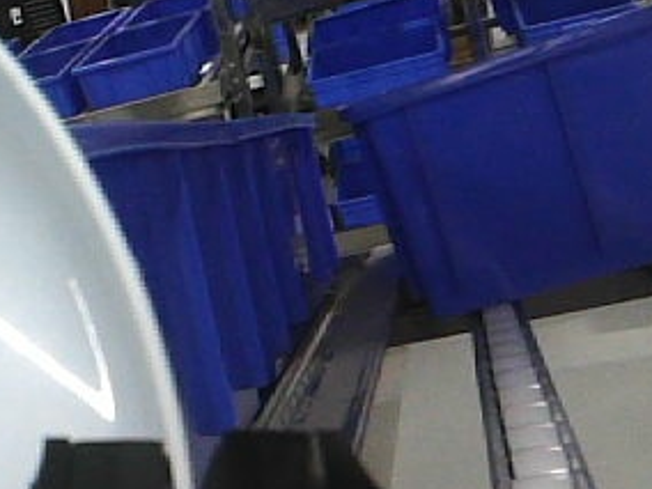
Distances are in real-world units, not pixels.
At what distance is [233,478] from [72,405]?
5.6 cm

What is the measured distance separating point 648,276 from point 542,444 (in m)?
0.36

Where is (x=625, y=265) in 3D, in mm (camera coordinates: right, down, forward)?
(213, 14, 854)

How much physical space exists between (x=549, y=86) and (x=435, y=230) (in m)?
0.14

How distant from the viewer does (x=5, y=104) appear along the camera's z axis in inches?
5.96

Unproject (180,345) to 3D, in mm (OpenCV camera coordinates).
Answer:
(-67, 47, 519)

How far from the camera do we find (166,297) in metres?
0.51

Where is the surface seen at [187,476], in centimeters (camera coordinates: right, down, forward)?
(-1.3, 2.2, 10.6)

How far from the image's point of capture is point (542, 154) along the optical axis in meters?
0.85

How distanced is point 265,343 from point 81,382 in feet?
1.92

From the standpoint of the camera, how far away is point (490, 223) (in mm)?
866

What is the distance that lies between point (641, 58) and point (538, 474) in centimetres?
40.5

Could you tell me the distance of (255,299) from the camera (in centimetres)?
74.1

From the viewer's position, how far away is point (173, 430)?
0.14m

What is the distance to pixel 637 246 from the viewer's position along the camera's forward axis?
85.0 centimetres

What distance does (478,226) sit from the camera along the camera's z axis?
869 millimetres

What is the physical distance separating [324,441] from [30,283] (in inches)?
2.48

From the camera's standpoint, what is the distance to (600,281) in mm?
876

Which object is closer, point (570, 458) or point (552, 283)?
point (570, 458)
